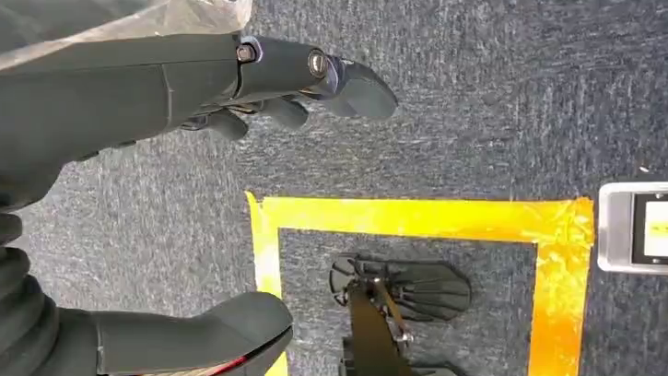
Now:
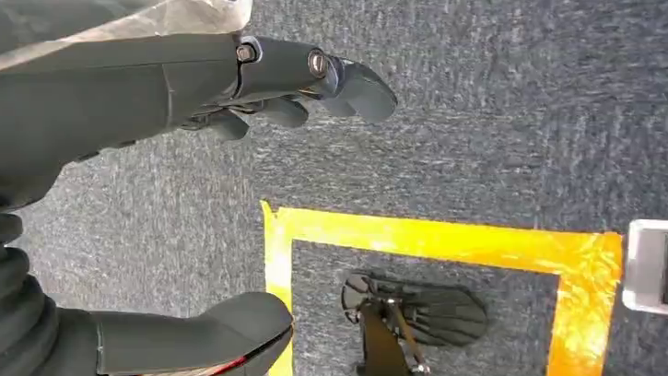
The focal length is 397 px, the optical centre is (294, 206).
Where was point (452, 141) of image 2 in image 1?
[428, 120]
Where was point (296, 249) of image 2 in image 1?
[282, 237]
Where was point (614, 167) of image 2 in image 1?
[581, 134]
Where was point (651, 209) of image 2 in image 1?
[619, 173]
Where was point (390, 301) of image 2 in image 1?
[376, 281]
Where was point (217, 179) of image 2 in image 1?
[202, 173]
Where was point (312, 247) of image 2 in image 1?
[298, 234]
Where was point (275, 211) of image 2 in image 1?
[260, 201]
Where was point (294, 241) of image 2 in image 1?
[280, 230]
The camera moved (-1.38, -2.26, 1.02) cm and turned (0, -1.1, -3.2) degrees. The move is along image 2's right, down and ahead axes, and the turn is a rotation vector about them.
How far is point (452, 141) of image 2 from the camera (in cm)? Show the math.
Same point in image 1: (428, 120)
Lens distortion: small
Without the rotation = (428, 120) rotated by (0, 1.1, 3.2) degrees = (441, 127)
Shift in y = 127 - 141 = -14 px
Pixels from centre = 127 - 206 = -79 px
Depth = (focal length * move down - pixels from centre * move ahead) / shift = (397 * (-2.26) - (-79) * 1.02) / (-14) = (-897.22 - (-80.58)) / (-14) = -816.64 / (-14) = 58.3 cm
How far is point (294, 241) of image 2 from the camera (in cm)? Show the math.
Same point in image 1: (280, 230)
Lens distortion: small
Without the rotation = (280, 230) rotated by (0, 1.1, 3.2) degrees = (286, 229)
Shift in y = 229 - 241 = -12 px
Pixels from centre = 229 - 206 = 23 px
Depth = (focal length * move down - pixels from centre * move ahead) / shift = (397 * (-2.26) - 23 * 1.02) / (-12) = (-897.22 - 23.46) / (-12) = -920.68 / (-12) = 76.7 cm
